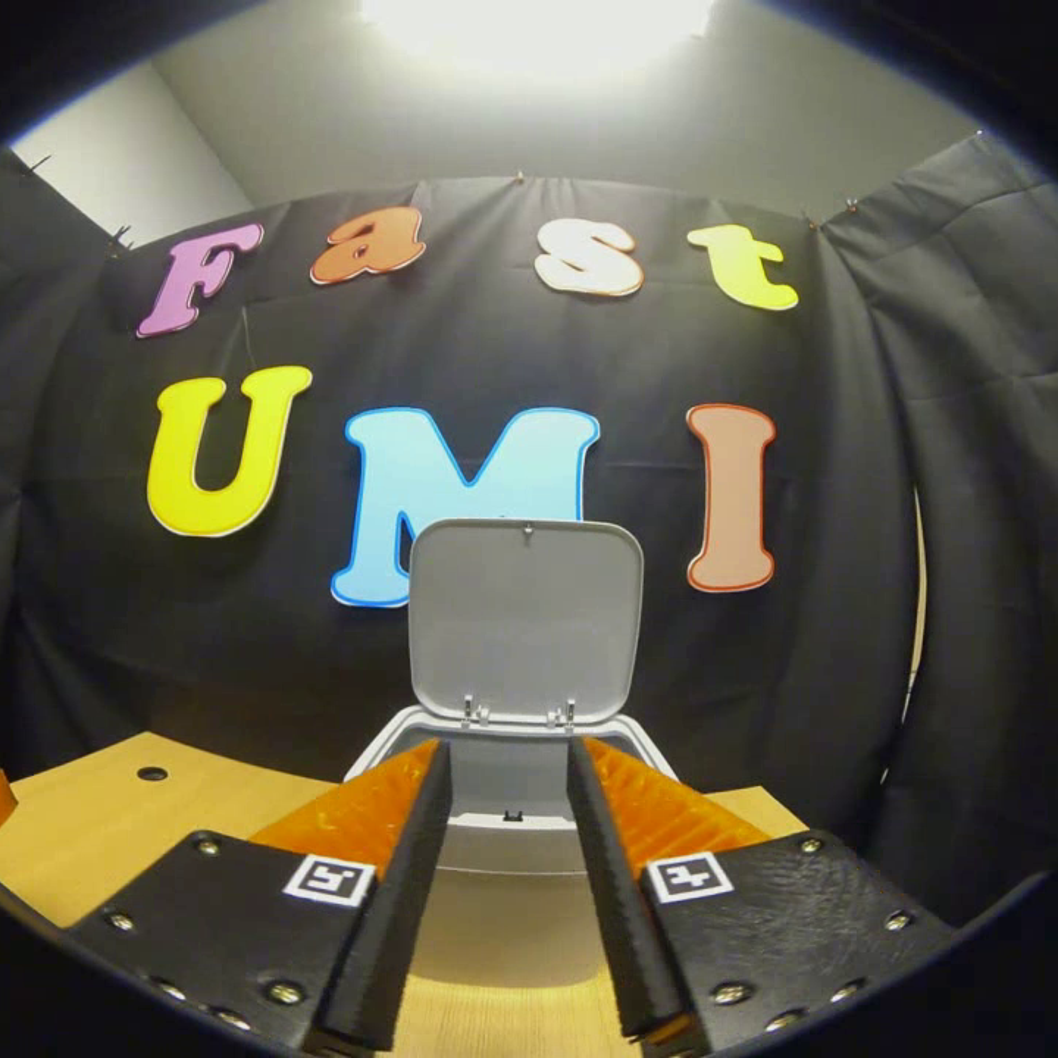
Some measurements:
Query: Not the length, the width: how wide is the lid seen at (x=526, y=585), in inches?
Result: 7.6 inches.
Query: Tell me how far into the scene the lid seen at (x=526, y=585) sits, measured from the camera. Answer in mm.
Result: 374 millimeters.
